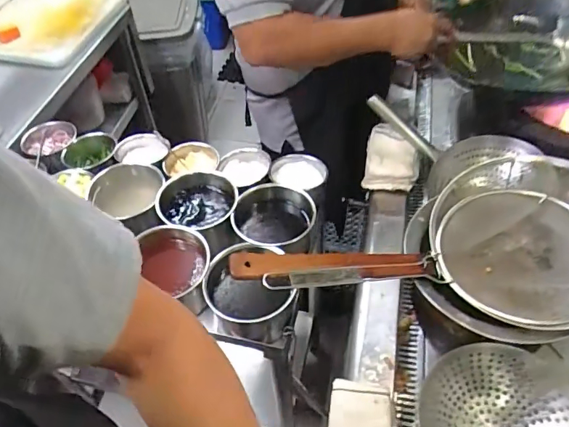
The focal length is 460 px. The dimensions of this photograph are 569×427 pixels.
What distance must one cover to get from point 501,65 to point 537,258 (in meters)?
0.594

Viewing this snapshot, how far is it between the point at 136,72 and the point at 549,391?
1.409 m

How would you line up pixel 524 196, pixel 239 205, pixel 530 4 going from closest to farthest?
pixel 524 196 → pixel 239 205 → pixel 530 4

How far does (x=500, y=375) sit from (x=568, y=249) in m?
0.217

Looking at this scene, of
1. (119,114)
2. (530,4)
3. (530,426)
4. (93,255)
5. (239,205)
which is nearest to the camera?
(93,255)

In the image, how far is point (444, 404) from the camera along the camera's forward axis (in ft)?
2.305

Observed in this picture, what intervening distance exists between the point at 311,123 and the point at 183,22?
2.561 ft

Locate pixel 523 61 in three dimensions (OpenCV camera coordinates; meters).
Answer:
(0.569, -0.362, 1.105)

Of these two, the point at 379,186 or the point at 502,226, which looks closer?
the point at 502,226

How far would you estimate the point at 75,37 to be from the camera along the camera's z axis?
3.830 feet

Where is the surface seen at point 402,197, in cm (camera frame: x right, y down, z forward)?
(24.4, -3.4, 95.2)

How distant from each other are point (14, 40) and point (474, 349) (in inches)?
52.64

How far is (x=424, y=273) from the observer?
70.1cm

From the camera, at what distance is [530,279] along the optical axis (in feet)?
2.295

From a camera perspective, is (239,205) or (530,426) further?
(239,205)

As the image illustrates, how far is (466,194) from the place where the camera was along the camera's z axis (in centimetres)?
77.1

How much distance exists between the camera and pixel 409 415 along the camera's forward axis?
2.456ft

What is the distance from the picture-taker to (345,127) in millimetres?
1074

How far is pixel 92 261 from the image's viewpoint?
28.1 centimetres

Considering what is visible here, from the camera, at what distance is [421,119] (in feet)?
3.866

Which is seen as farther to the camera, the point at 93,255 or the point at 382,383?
the point at 382,383

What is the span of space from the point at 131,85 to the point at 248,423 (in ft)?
4.642

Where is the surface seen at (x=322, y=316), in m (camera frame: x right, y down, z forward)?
(0.127, 0.348, 1.540)
